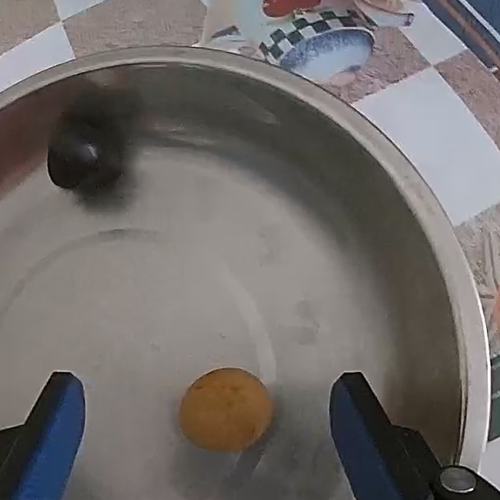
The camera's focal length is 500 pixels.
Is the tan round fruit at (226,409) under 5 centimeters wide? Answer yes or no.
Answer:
yes
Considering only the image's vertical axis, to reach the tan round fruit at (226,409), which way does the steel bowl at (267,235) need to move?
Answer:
down
